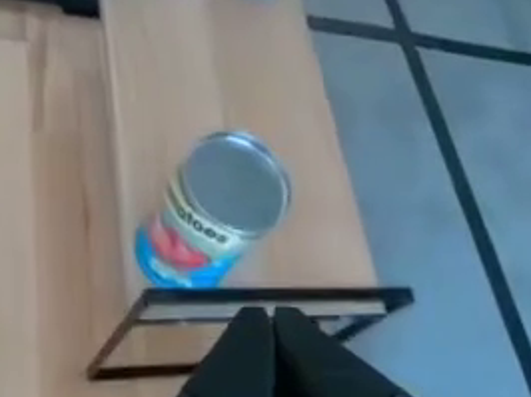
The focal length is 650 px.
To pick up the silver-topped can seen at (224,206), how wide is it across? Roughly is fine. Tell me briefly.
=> Maybe 59 mm.
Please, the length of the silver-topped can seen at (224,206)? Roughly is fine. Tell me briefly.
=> 115 mm or so.
